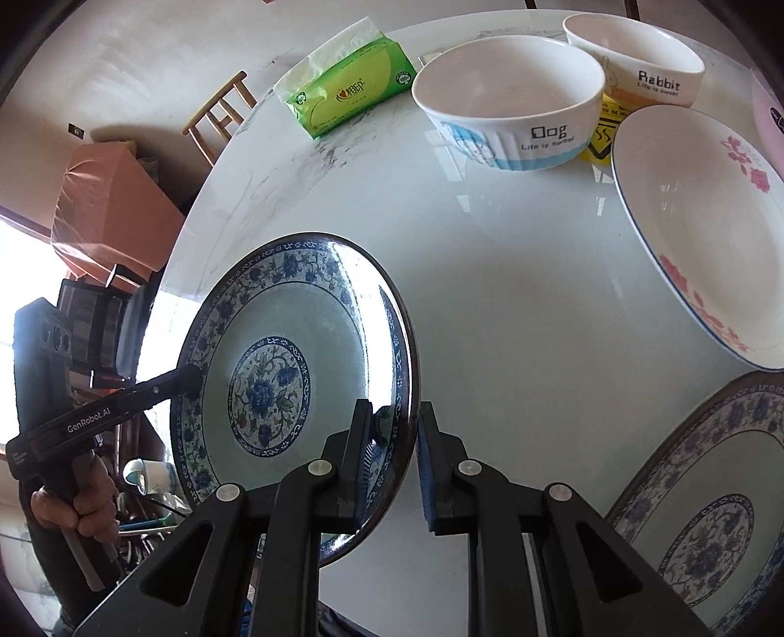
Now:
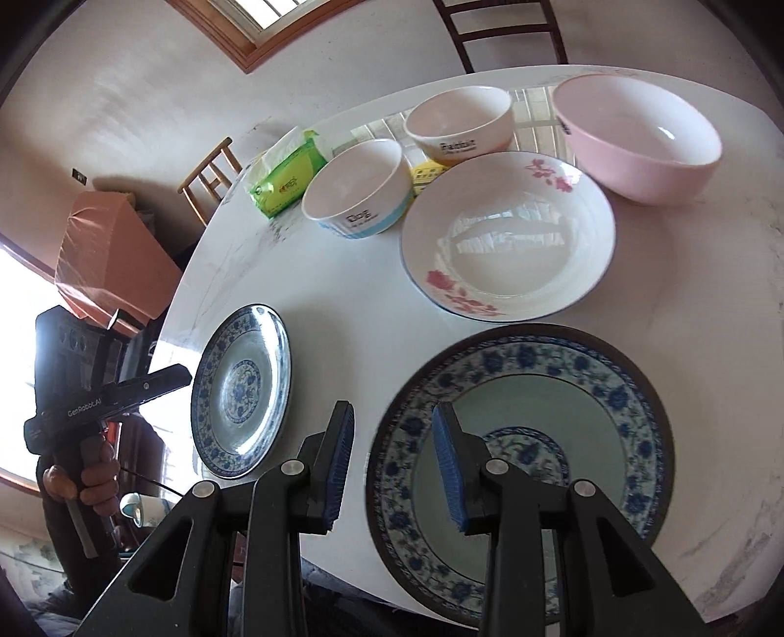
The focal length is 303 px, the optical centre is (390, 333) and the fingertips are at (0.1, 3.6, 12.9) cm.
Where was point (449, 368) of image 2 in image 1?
[701, 426]
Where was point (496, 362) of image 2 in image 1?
[738, 416]
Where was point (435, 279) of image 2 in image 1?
[667, 267]
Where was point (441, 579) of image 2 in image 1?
out of view
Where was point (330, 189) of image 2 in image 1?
[458, 84]
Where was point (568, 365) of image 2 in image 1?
[782, 421]
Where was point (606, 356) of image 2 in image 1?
out of view
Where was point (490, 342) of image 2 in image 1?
[744, 390]
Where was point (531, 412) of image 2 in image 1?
[746, 476]
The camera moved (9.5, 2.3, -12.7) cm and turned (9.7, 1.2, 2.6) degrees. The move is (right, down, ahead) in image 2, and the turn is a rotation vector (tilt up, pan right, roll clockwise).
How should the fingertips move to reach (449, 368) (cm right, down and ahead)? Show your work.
In image 1: (701, 426)
Lens distortion: too large to triangulate
Depth by eye ≈ 19.3 cm
Right of the camera = (x - centre x) · depth / focal length = (449 - 390) · 19.3 / 303 = 3.8 cm
Down from the camera = (y - centre y) · depth / focal length = (368 - 333) · 19.3 / 303 = 2.2 cm
From the fingertips = (right, down, depth) - fingertips = (3.8, 2.2, 19.3) - (0.1, 3.6, 12.9) = (3.7, -1.4, 6.4) cm
Would closing now pinch that exact spot? no
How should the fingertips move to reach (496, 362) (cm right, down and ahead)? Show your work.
In image 1: (738, 416)
Lens distortion: too large to triangulate
Depth by eye ≈ 18.5 cm
Right of the camera ≈ 6.7 cm
Down from the camera ≈ 1.9 cm
From the fingertips = (right, down, depth) - fingertips = (6.7, 1.9, 18.5) - (0.1, 3.6, 12.9) = (6.6, -1.7, 5.6) cm
Would closing now pinch that exact spot? no
